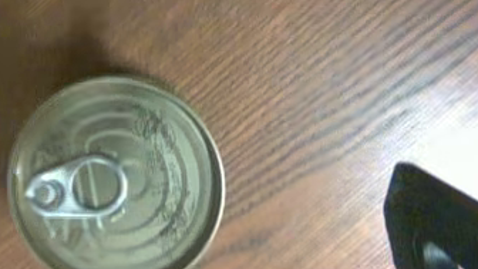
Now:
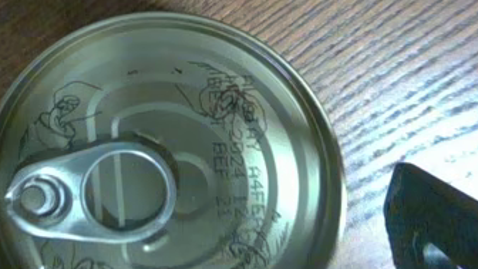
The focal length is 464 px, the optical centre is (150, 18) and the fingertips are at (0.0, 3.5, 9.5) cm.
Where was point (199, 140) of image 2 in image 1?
[137, 150]
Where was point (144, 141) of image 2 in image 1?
[104, 154]
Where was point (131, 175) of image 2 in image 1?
[99, 175]
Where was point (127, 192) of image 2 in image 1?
[97, 186]
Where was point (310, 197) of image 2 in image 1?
[207, 179]
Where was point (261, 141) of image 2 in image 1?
[173, 148]
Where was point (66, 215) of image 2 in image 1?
[62, 202]
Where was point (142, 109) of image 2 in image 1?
[102, 134]
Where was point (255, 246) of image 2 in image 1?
[176, 212]
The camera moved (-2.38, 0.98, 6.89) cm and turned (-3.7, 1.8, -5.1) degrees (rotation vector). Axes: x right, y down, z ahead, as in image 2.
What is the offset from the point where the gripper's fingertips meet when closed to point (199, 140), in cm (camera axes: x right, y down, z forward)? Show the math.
In image 1: (137, 150)
Lens distortion: small
Corrected for the turn = (137, 150) rotated by (3.7, -1.8, 5.1) degrees = (113, 116)
Shift in x = 113 - 199 = -86 px
Pixels from centre = 113 - 150 = -37 px
Depth = (focal length · move right - pixels from centre · move ahead) / shift = (464 · (-2.38) - (-37) · 6.89) / (-86) = (-1104.32 - (-254.93)) / (-86) = -849.39 / (-86) = 9.9 cm
Right of the camera = (x - centre x) · depth / focal length = (199 - 150) · 9.9 / 464 = 1.0 cm
Down from the camera = (y - centre y) · depth / focal length = (140 - 18) · 9.9 / 464 = 2.6 cm
From the fingertips = (right, down, depth) - fingertips = (1.0, 2.6, 9.9) - (0.0, 3.5, 9.5) = (1.0, -0.9, 0.4) cm
Between the fingers? maybe
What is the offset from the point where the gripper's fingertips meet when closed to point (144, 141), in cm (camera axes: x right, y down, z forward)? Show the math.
In image 1: (104, 154)
Lens distortion: small
Corrected for the turn = (104, 154) rotated by (3.7, -1.8, 5.1) degrees = (80, 117)
Shift in x = 80 - 144 = -64 px
Pixels from centre = 80 - 150 = -70 px
Depth = (focal length · move right - pixels from centre · move ahead) / shift = (464 · (-2.38) - (-70) · 6.89) / (-64) = (-1104.32 - (-482.3)) / (-64) = -622.02 / (-64) = 9.7 cm
Right of the camera = (x - centre x) · depth / focal length = (144 - 150) · 9.7 / 464 = -0.1 cm
Down from the camera = (y - centre y) · depth / focal length = (141 - 18) · 9.7 / 464 = 2.6 cm
From the fingertips = (right, down, depth) - fingertips = (-0.1, 2.6, 9.7) - (0.0, 3.5, 9.5) = (-0.1, -0.9, 0.2) cm
Between the fingers? maybe
